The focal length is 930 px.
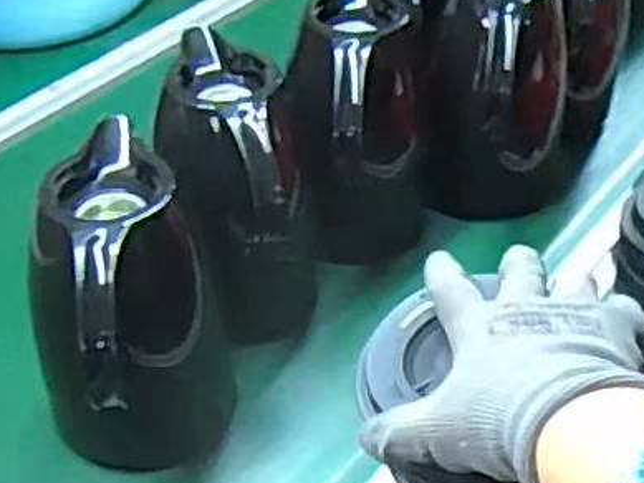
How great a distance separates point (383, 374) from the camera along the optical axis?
0.476m

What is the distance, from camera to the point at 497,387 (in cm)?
37.8

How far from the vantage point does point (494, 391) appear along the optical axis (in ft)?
1.241

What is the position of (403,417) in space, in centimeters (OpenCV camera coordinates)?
(3.7, 8.0, 42.0)

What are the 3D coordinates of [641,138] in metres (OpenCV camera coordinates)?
(0.324, -0.103, 0.955)

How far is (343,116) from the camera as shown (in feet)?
2.169

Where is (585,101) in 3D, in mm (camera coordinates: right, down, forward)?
(246, -130, 885)

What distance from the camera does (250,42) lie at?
1.132 m

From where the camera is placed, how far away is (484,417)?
37.6 cm

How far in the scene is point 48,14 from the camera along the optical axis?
1.059 meters

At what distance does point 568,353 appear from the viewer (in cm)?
37.8

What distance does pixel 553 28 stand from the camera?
2.485ft
